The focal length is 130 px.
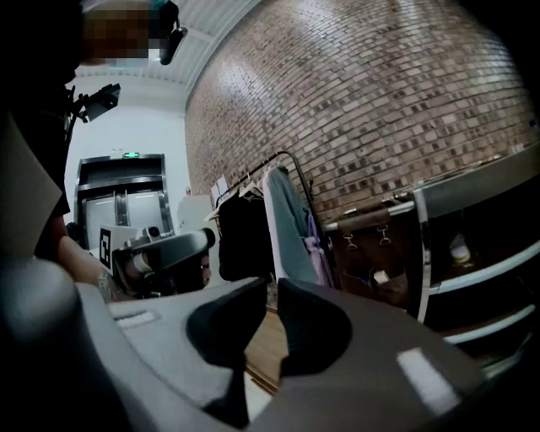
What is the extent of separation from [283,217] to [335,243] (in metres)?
0.224

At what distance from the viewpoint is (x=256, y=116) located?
1047mm

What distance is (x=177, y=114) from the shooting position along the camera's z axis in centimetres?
222.0

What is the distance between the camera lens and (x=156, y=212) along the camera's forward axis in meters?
1.953

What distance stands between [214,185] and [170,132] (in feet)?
6.900

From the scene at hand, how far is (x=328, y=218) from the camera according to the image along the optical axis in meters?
0.821

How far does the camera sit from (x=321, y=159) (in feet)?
2.562

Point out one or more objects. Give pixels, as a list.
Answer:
- wooden shelf [263, 342]

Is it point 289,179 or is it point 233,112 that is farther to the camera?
point 233,112

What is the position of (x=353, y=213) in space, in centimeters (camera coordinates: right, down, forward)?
(48.0, -1.6, 68.3)

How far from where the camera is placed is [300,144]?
2.785 ft

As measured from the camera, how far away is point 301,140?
0.836m

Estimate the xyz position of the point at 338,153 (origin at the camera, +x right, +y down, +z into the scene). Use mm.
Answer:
(418, -393, 701)

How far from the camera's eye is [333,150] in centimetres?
71.7

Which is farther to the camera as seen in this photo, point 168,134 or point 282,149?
point 168,134

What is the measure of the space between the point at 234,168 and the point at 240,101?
806mm

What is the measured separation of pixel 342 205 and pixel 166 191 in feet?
9.277

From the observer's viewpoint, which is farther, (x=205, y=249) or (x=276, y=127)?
(x=276, y=127)
